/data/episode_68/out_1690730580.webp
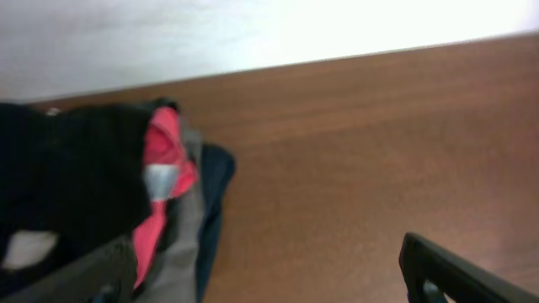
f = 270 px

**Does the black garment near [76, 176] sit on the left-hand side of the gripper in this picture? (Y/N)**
Y.

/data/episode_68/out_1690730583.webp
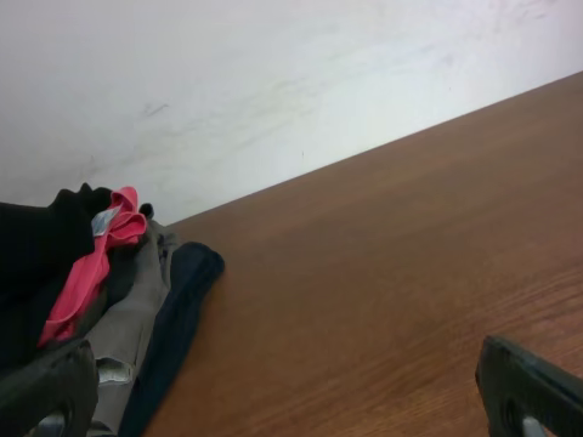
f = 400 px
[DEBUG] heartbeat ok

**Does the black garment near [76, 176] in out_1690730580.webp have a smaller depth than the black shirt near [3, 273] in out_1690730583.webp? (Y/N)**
Y.

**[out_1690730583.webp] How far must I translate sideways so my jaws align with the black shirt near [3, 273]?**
Left 8.1 inches.

